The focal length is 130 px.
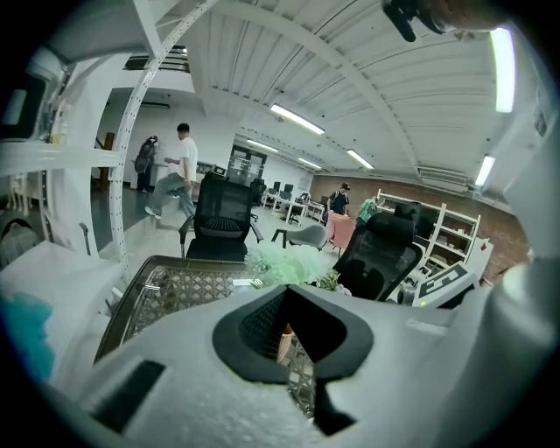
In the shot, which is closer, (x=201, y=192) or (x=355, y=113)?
(x=201, y=192)

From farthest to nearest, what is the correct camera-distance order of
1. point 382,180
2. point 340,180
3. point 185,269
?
point 340,180 → point 382,180 → point 185,269

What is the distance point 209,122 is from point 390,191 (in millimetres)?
5973

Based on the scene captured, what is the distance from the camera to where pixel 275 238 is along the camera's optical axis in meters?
1.335

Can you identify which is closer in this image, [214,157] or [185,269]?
[185,269]

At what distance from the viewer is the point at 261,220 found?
3.688 meters

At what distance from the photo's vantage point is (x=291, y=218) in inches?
172.45

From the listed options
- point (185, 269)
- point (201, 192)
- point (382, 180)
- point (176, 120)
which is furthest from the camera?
point (382, 180)

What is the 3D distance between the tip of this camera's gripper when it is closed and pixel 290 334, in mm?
170

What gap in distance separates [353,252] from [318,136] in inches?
136.18

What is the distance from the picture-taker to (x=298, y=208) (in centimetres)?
407.9

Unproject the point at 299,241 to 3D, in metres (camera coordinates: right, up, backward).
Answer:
(0.104, -0.126, -0.799)

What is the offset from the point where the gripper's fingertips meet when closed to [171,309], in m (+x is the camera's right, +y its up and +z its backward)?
(-0.314, -0.189, -0.149)

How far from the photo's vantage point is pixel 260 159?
4.666m

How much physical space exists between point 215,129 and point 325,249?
4396mm

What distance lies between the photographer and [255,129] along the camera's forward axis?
12.984 ft

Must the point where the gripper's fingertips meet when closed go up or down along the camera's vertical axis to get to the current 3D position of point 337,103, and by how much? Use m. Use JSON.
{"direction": "up", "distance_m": 2.203}

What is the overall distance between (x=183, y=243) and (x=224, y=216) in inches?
17.69

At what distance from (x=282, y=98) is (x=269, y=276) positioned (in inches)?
125.56

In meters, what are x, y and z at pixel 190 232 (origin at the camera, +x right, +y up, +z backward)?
(-1.588, -0.189, -2.006)

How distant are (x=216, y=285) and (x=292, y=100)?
10.305ft

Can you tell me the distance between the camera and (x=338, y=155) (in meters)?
4.137

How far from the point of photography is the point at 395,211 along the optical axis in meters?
2.996

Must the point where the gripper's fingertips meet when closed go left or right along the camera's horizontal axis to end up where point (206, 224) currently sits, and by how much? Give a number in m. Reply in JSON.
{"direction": "left", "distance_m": 0.642}

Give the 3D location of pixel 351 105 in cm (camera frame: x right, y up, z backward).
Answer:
(122.4, 207.3, -174.9)

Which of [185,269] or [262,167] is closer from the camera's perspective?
[185,269]

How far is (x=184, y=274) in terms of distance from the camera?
397 mm
